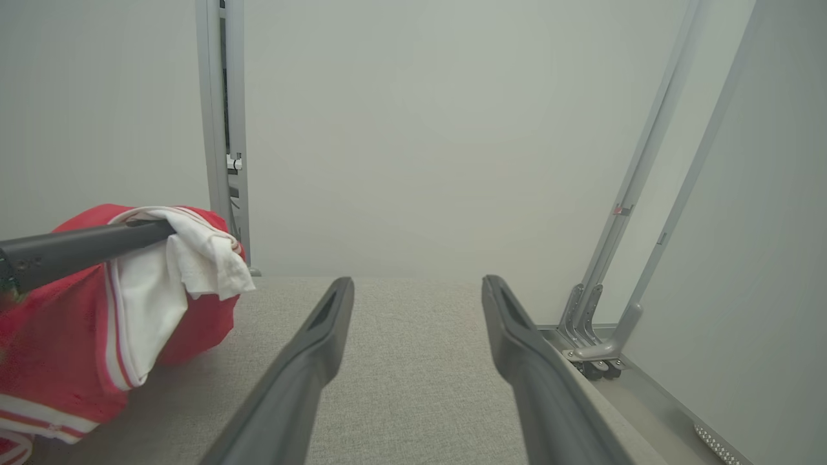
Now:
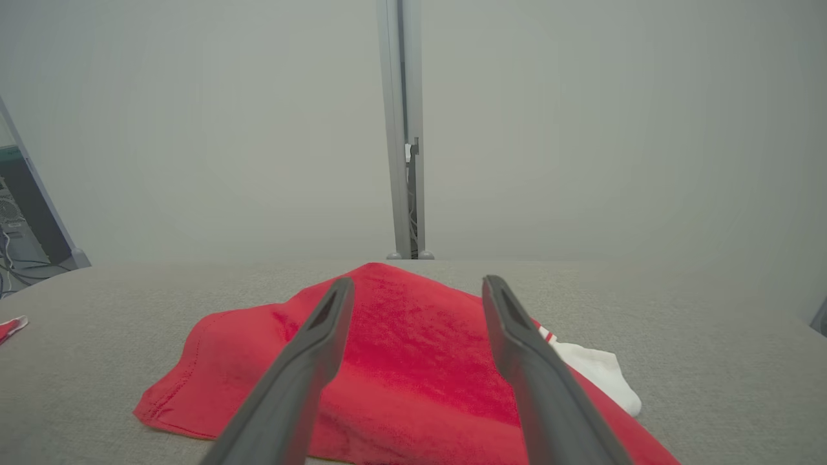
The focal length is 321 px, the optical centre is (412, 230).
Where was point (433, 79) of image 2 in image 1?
[257, 100]
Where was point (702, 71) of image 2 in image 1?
[477, 129]
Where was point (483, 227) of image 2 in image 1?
[310, 245]
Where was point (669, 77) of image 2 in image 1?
[455, 130]
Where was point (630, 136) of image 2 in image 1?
[429, 173]
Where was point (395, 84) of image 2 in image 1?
[216, 99]
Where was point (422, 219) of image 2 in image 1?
[246, 237]
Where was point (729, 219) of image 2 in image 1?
[499, 240]
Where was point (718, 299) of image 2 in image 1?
[463, 300]
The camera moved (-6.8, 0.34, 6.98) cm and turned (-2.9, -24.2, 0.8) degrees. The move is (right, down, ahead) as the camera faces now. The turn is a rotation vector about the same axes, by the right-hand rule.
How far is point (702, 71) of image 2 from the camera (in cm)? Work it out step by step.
In image 1: (477, 129)
Lens distortion: too large to triangulate
Estimated depth ~ 52.5 cm
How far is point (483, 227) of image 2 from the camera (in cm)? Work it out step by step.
In image 1: (310, 245)
Lens distortion: small
Corrected for the turn = (310, 245) rotated by (2.9, 24.2, -0.8) degrees = (449, 229)
Shift in x = 449 - 483 = -34 px
Pixels from centre = 449 - 412 = 37 px
Depth = (focal length * move right - pixels from centre * move ahead) / shift = (321 * (-6.8) - 37 * 6.98) / (-34) = (-2182.8 - 258.26) / (-34) = -2441.06 / (-34) = 71.8 cm
